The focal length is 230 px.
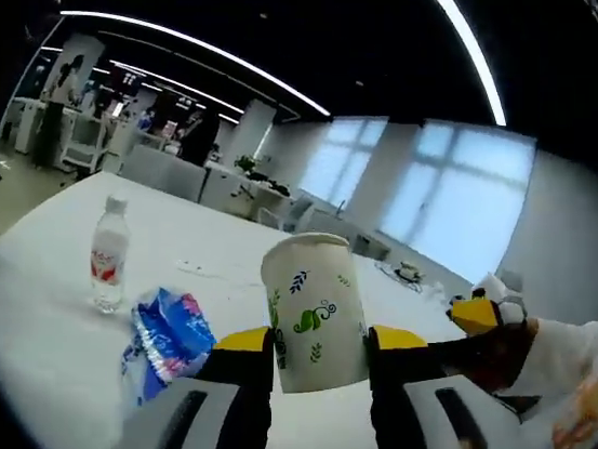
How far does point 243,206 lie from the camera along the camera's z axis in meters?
4.95

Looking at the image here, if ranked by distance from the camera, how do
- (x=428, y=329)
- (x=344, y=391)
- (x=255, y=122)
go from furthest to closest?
(x=255, y=122) > (x=428, y=329) > (x=344, y=391)

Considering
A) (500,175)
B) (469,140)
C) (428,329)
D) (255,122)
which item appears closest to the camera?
(428,329)

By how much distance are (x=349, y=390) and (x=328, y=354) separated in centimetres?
33.9

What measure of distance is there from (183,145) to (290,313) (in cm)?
270.0

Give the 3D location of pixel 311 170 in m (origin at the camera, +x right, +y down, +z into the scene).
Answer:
(0.260, -1.127, 4.675)

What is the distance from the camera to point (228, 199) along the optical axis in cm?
328.5

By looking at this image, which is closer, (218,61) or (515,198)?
(515,198)

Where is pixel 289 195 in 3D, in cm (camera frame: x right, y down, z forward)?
(-16.3, -48.0, 374.9)

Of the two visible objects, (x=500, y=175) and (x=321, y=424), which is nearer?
(x=321, y=424)

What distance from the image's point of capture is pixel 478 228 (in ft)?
6.09

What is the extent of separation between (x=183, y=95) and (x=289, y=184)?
10.194 ft

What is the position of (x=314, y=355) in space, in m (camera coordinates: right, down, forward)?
(0.006, 0.059, 0.091)

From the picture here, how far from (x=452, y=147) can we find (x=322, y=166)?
258.2 centimetres

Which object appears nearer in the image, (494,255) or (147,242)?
(147,242)

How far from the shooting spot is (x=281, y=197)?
3527 millimetres

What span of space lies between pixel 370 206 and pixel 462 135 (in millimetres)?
1669

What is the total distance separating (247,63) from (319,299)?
440.2 centimetres

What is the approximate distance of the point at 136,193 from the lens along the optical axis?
0.73 m

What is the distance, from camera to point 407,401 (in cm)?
4.6

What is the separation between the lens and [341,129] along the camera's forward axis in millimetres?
4302

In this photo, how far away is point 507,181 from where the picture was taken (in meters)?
1.64

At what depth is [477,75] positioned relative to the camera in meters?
1.19
